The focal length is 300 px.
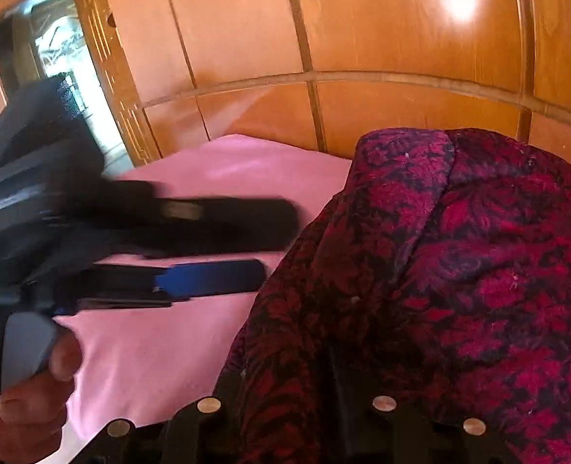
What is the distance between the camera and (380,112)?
0.513m

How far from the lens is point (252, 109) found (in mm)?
712

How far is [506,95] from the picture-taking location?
33.9cm

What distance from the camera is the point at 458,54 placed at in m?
0.356

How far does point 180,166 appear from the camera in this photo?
639mm

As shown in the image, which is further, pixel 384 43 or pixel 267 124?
pixel 267 124

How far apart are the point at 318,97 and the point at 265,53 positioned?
6.26 inches

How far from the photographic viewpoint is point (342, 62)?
0.496 m

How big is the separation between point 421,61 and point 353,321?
46.6cm

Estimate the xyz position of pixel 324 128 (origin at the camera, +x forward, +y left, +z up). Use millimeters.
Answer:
(616, -81, 224)

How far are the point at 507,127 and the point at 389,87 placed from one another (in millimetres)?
214

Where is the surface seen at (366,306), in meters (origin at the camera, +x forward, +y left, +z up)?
(0.140, -0.040, -0.036)

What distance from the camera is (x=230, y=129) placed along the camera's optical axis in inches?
31.89

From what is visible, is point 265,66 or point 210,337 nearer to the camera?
point 210,337

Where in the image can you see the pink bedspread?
(170, 339)

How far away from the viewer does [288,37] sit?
1.705ft

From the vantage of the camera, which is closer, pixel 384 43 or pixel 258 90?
pixel 384 43

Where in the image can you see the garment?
(463,290)

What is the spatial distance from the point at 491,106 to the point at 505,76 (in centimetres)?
6.0
